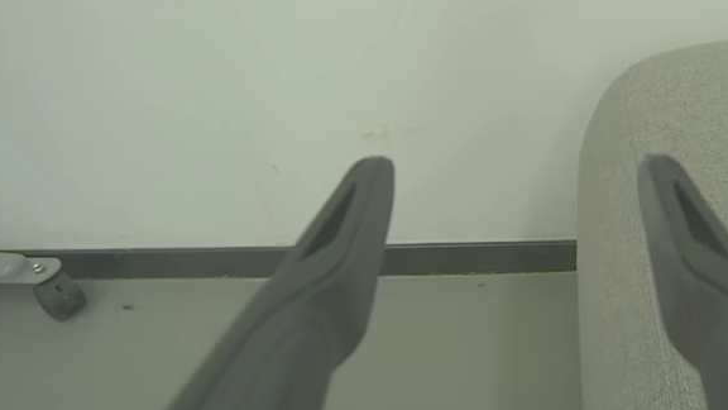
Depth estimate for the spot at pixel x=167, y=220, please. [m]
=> about 0.893m
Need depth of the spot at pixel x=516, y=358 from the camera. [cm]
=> about 69.0cm
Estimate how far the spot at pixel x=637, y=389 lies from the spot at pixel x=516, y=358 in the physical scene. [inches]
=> about 16.4in
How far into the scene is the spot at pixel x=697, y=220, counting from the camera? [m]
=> about 0.092m
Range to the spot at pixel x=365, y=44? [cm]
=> about 65.9cm
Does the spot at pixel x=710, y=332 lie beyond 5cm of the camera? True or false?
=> true
